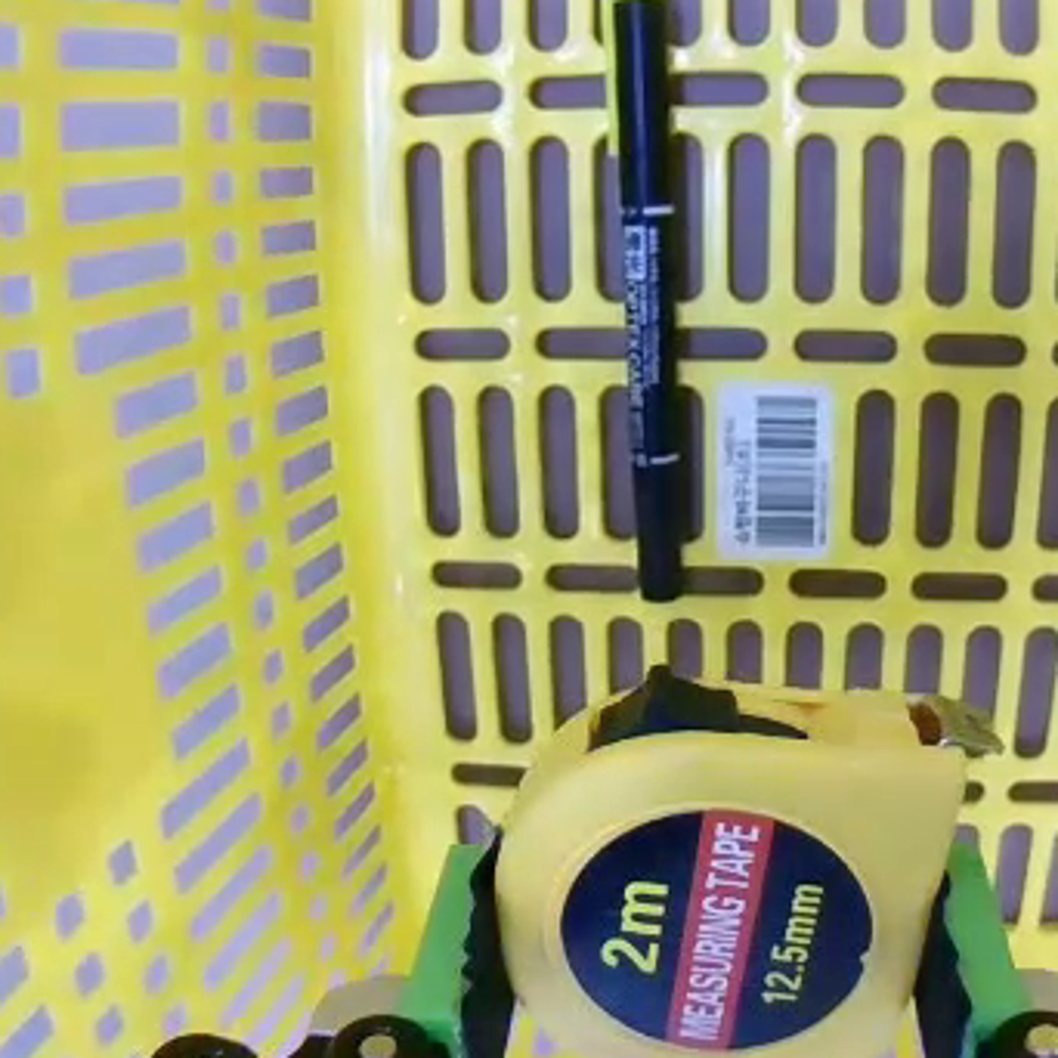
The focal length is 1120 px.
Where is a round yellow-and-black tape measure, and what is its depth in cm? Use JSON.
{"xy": [731, 898], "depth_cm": 12.3}
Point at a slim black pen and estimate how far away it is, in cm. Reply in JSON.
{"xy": [641, 273], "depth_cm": 21.8}
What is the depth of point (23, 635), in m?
0.143
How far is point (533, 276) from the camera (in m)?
0.232
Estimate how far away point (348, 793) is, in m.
0.250
